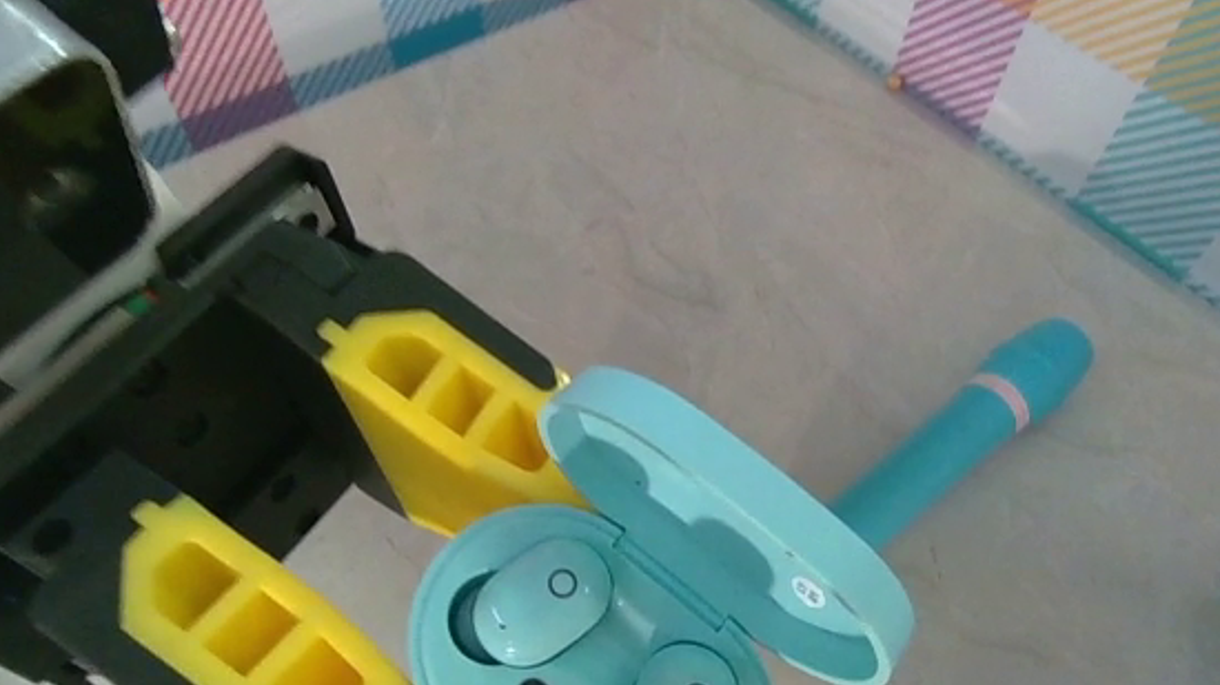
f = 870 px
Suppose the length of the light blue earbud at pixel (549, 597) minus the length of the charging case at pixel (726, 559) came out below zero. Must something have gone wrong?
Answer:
No.
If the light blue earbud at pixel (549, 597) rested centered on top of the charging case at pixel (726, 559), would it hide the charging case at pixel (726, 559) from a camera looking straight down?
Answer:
No.
